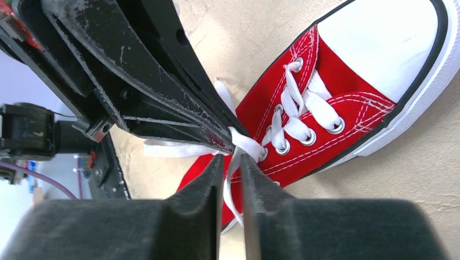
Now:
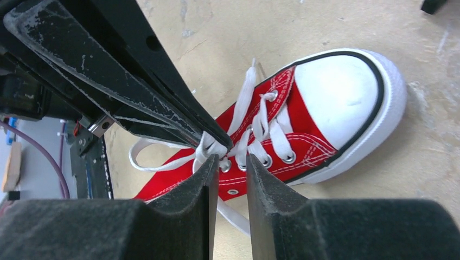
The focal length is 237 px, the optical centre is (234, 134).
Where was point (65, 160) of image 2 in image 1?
[85, 194]
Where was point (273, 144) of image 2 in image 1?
[313, 116]
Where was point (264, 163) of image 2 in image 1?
[307, 140]
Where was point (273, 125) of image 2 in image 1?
[307, 96]
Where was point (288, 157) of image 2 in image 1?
[335, 126]
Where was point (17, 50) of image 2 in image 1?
moved
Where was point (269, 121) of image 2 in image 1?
[302, 93]
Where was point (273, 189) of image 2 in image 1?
on the gripper
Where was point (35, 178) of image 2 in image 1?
hidden
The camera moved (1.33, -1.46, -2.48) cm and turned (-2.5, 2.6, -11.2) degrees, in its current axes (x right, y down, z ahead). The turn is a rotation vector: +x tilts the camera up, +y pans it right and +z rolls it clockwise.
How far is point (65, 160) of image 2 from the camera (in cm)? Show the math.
Same point in image 1: (85, 194)
Lens distortion: small
With the camera's turn undone = (85, 194) rotated by (2.5, -2.6, 11.2) degrees = (63, 153)
Shift in y = 153 − 160 = -7 px, too small to triangulate
Estimated depth ≈ 50.2 cm
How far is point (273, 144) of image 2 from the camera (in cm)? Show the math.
Same point in image 1: (313, 116)
Lens distortion: small
With the camera's turn undone = (313, 116) rotated by (2.5, -2.6, 11.2) degrees = (304, 120)
Shift in x = 304 − 273 = 31 px
Pixels from centre = 304 − 234 = 70 px
Depth = (focal length × move right − pixels from centre × move ahead) ÷ shift = (237 × 1.33 − 70 × (-2.48)) ÷ 31 = (315.21 − (-173.6)) ÷ 31 = 488.81 ÷ 31 = 15.8 cm
